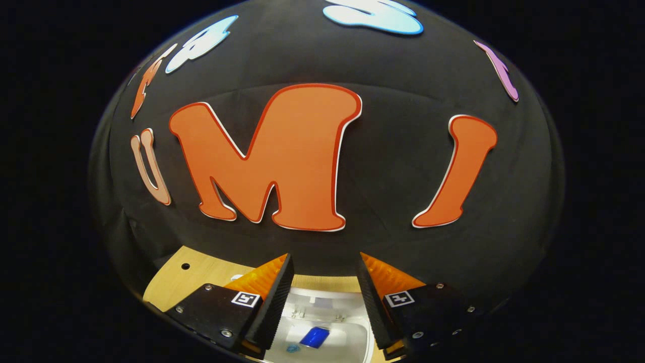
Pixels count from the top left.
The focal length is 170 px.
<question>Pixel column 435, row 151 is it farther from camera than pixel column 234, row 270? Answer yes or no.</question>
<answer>no</answer>
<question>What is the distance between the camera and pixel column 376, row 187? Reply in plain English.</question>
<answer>Maybe 9 inches.</answer>
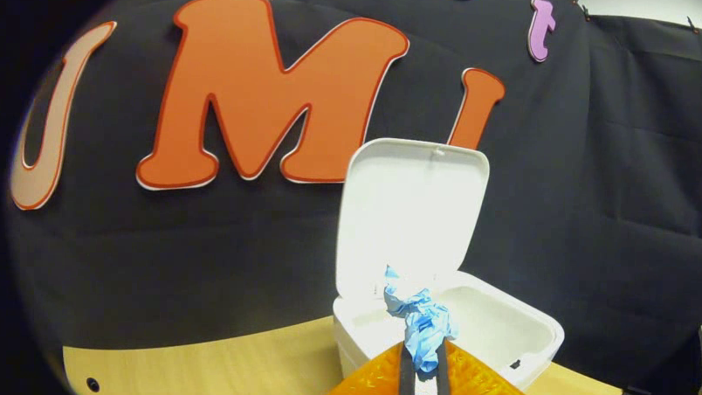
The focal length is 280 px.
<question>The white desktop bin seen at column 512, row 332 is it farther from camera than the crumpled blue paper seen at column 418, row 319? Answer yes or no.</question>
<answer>yes</answer>
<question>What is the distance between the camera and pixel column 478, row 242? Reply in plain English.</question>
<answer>Maybe 30 inches.</answer>
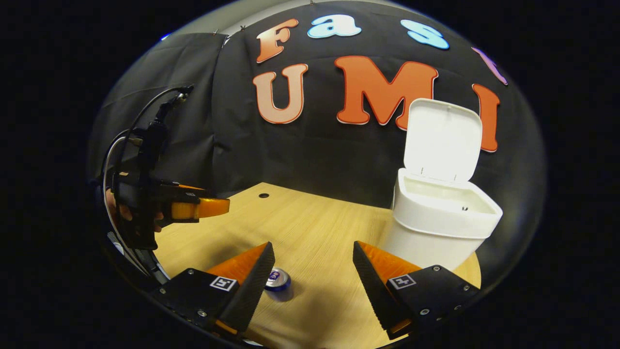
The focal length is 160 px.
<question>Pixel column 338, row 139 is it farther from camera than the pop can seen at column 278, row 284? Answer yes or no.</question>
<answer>yes</answer>
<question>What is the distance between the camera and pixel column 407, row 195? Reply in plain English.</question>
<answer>Maybe 6 inches.</answer>
